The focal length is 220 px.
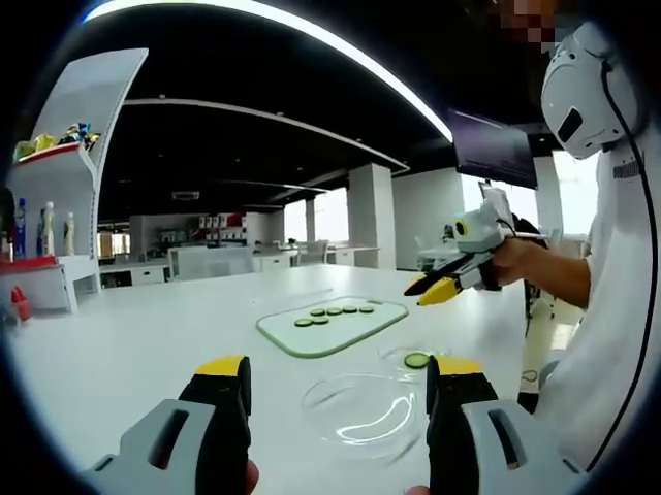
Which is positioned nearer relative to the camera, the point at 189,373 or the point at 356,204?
the point at 189,373

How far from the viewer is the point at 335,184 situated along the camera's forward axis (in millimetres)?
5779

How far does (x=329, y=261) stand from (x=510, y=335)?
323.0 cm

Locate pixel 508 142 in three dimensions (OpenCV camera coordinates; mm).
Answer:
(898, -568, 768)

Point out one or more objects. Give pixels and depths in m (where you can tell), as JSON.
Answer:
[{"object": "petri dish lid", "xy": [364, 410], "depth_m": 0.167}, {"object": "cucumber slice", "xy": [416, 360], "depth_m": 0.243}, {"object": "worktop", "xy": [134, 340]}]

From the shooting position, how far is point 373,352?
0.29 metres

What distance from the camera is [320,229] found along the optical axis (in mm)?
6077

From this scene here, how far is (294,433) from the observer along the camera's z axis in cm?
13.7

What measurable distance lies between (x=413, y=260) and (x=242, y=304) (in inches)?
208.32

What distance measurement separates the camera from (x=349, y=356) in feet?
0.92

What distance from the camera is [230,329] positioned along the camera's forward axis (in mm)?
369

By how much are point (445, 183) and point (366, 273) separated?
4717 mm

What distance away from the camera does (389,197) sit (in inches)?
194.81

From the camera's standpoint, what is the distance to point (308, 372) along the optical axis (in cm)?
24.1

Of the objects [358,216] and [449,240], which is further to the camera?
[358,216]

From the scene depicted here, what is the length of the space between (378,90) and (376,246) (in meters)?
3.10

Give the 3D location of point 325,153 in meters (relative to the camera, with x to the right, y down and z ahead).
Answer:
(-0.232, -2.019, 4.171)

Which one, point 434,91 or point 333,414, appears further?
point 434,91
